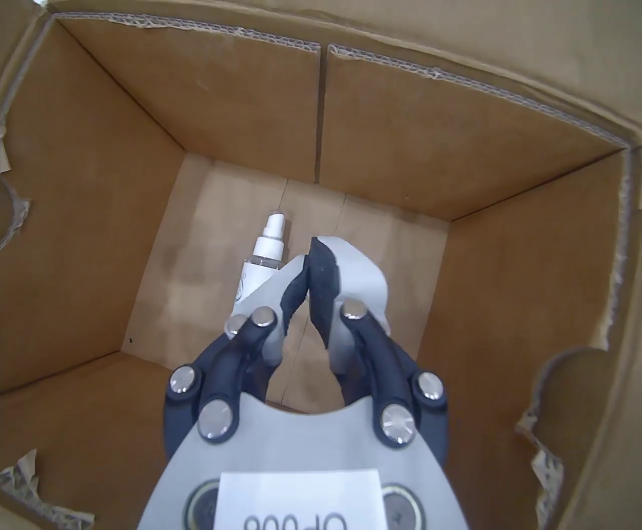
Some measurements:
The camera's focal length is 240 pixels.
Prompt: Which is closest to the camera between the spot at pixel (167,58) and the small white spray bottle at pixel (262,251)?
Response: the spot at pixel (167,58)

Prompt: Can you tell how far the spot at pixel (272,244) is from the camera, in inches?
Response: about 8.5 inches

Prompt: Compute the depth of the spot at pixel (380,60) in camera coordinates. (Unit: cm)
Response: about 9.5 centimeters

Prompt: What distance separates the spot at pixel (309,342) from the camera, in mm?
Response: about 238 millimeters

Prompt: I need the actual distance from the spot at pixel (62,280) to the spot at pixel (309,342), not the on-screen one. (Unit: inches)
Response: about 7.9 inches

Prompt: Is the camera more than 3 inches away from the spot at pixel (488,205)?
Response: yep

